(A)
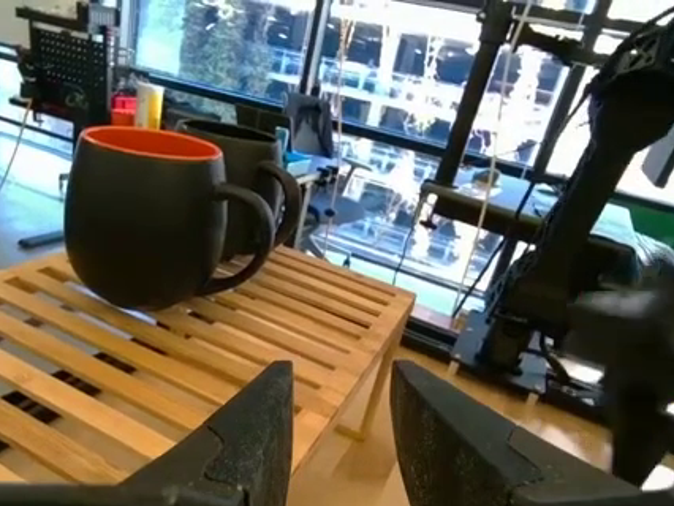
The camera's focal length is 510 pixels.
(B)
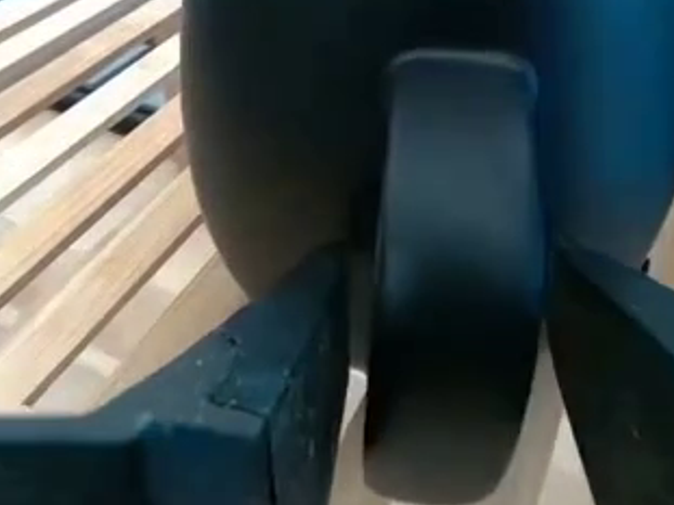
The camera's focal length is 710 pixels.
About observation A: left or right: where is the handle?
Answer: left
